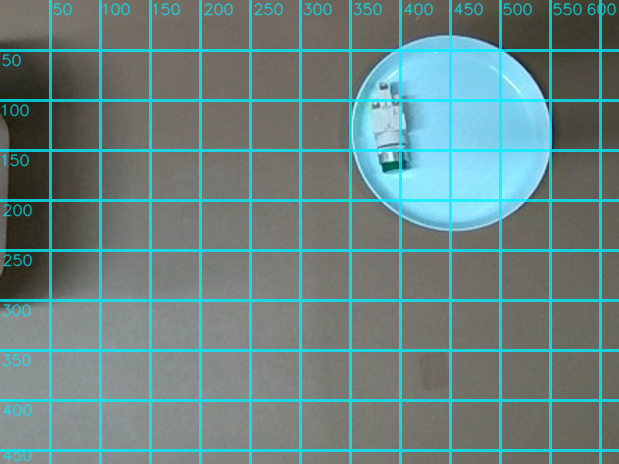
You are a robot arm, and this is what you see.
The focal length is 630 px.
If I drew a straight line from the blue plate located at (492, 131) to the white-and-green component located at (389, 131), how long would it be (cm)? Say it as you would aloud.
Ten centimetres

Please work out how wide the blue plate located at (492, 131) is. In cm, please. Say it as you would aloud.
Nineteen centimetres

